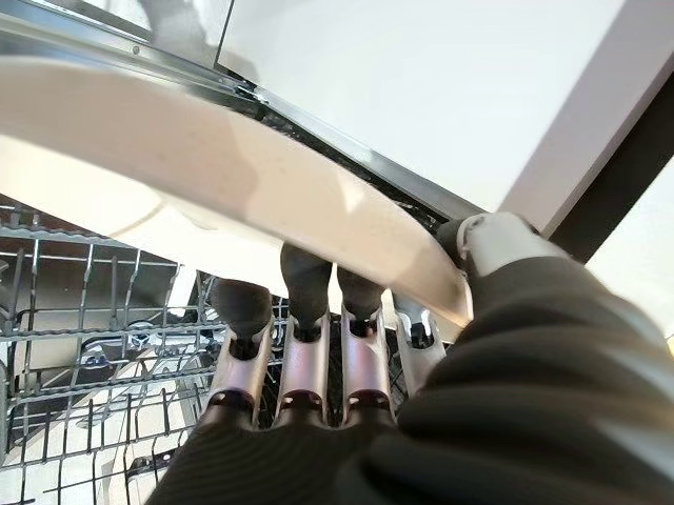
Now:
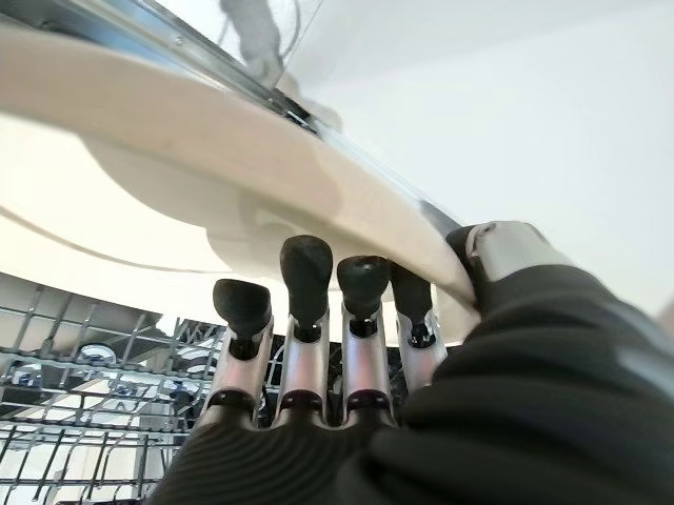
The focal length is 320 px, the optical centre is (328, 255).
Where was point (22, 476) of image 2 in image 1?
[105, 442]
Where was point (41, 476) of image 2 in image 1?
[121, 436]
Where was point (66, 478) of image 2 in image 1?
[141, 432]
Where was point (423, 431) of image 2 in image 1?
on the gripper
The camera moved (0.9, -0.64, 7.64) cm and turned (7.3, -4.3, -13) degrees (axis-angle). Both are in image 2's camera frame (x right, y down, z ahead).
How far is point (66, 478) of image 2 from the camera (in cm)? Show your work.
In image 1: (141, 432)
Lens distortion: small
Without the rotation = (141, 432) rotated by (-7.3, 4.3, 13) degrees = (120, 432)
Parallax in x = 120 − 66 = 54 px
Pixels from centre = 120 − 328 = -208 px
Depth = (focal length × move right − pixels from centre × move ahead) / parallax = (320 × 0.9 − (-208) × 7.64) / 54 = (288 − (-1589.12)) / 54 = 1877.12 / 54 = 34.8 cm
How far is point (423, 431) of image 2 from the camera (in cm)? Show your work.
In image 1: it moves with the camera, so can't triangulate
Depth ≈ 5.4 cm
